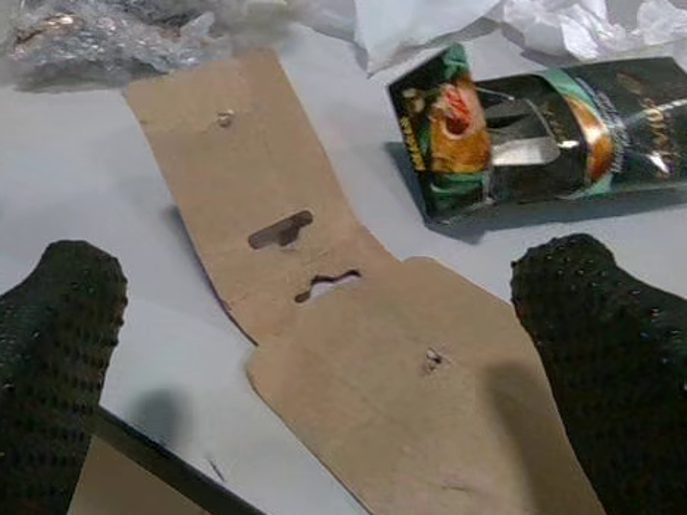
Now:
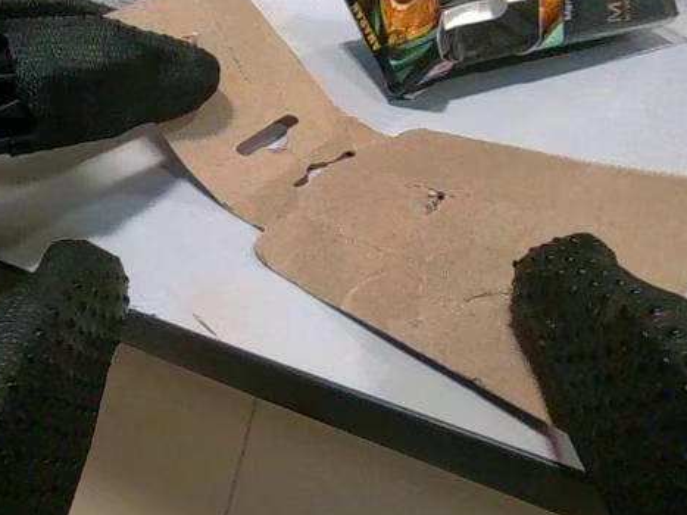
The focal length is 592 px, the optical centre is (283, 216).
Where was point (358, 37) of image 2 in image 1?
[400, 141]
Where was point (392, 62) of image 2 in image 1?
[433, 187]
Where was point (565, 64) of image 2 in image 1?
[606, 208]
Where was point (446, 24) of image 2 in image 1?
[494, 160]
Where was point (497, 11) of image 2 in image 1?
[547, 153]
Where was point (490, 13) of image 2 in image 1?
[539, 155]
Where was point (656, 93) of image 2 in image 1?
out of view
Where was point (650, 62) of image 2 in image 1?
out of view
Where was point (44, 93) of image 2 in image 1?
moved
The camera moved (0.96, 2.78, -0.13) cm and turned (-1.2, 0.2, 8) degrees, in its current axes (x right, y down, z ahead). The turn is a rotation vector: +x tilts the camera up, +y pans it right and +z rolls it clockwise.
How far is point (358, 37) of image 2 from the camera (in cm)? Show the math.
In image 1: (400, 141)
Lens distortion: small
Without the rotation = (400, 141) rotated by (1.2, -0.2, -8) degrees = (386, 113)
Disparity in y = 113 - 37 = 76 px
Pixels from centre = 113 - 216 = -103 px
Depth = (focal length * move down - pixels from centre * move ahead) / disparity = (592 * 2.78 - (-103) * (-0.13)) / 76 = (1645.76 - 13.39) / 76 = 1632.37 / 76 = 21.5 cm
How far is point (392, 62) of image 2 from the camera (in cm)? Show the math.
In image 1: (433, 187)
Lens distortion: small
Without the rotation = (433, 187) rotated by (1.2, -0.2, -8) degrees = (425, 154)
Disparity in y = 154 - 62 = 92 px
Pixels from centre = 154 - 216 = -62 px
Depth = (focal length * move down - pixels from centre * move ahead) / disparity = (592 * 2.78 - (-62) * (-0.13)) / 92 = (1645.76 - 8.06) / 92 = 1637.7 / 92 = 17.8 cm
